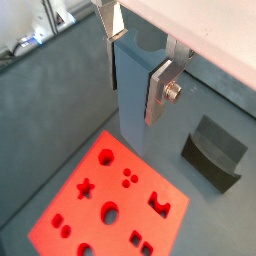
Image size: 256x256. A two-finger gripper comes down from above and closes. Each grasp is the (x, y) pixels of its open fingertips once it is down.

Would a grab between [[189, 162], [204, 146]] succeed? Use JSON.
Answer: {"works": true}

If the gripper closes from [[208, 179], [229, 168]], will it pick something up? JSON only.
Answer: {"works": true}

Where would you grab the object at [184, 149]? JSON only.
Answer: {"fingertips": [[204, 179], [216, 160]]}

